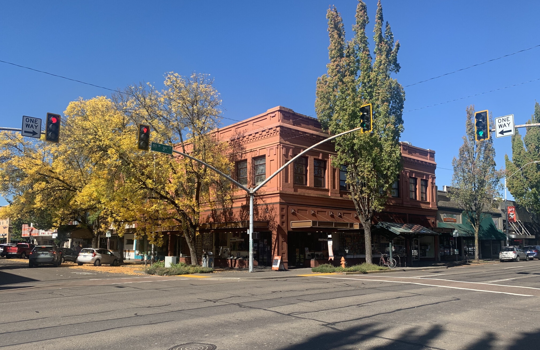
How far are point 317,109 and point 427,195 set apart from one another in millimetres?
18676

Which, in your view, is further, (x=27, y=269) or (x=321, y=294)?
(x=27, y=269)

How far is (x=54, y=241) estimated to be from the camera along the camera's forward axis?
6119 cm

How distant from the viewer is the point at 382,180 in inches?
1126

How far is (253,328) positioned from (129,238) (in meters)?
44.1

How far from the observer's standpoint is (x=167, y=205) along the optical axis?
1090 inches

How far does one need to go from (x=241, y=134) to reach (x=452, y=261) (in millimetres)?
25040

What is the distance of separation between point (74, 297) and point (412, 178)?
34.1m

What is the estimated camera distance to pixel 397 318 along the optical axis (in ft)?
32.6

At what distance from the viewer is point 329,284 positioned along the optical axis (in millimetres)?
18438

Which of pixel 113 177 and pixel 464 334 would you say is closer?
pixel 464 334

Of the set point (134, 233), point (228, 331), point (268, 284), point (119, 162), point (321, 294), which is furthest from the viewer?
point (134, 233)

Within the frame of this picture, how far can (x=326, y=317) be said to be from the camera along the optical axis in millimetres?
9930

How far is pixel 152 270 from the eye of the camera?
84.5ft

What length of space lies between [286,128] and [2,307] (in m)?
21.1

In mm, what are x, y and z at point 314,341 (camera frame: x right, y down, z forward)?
(809, 3049, 7535)

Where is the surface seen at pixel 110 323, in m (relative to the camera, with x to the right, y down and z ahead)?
(-3.58, 3.34, 9.24)

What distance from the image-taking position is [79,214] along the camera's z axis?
3972cm

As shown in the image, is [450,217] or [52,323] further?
[450,217]

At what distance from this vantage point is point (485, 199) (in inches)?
1531

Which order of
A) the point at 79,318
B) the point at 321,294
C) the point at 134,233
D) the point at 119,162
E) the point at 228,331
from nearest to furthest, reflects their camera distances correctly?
the point at 228,331, the point at 79,318, the point at 321,294, the point at 119,162, the point at 134,233

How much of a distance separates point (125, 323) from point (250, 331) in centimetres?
302

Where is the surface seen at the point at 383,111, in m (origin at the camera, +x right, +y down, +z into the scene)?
(7.87, -4.38, 28.52)
